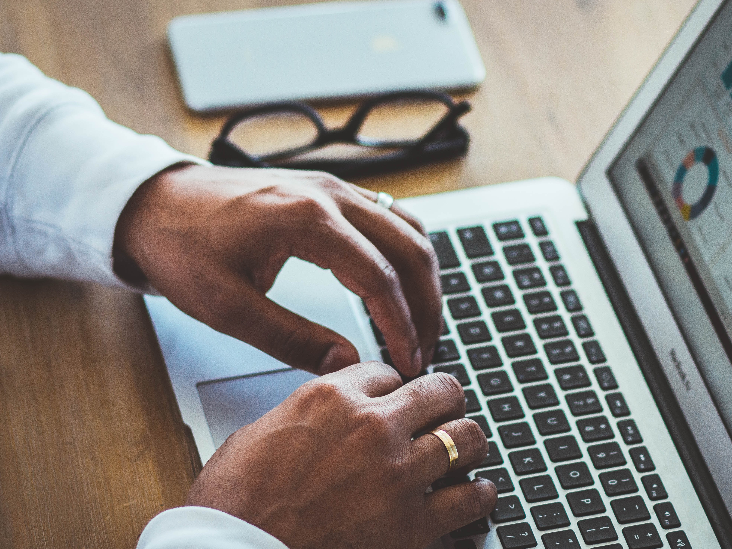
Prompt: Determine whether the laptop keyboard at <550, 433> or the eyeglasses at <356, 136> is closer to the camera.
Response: the laptop keyboard

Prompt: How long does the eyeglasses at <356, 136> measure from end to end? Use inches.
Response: 6.2 in

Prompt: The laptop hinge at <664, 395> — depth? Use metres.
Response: 0.745 m

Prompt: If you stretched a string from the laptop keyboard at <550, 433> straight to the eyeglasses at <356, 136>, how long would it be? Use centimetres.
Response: 24.9 cm

